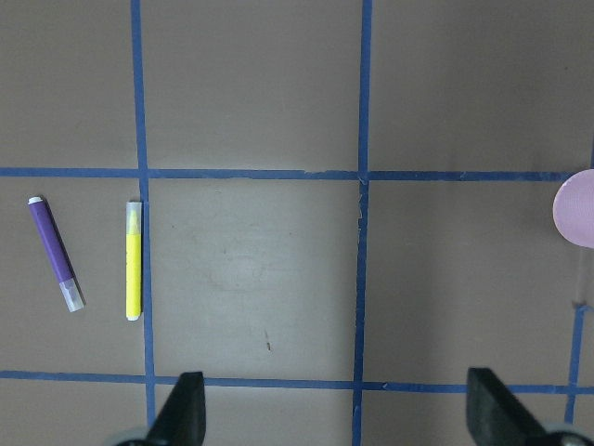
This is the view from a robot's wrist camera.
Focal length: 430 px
Distance between the surface at (207,21) and the surface at (196,237) please
228 millimetres
The surface at (196,237) — depth?
479 millimetres
Tell me the distance from the viewpoint to the surface at (66,71).
459 millimetres
Range to the surface at (238,42)?
447 millimetres
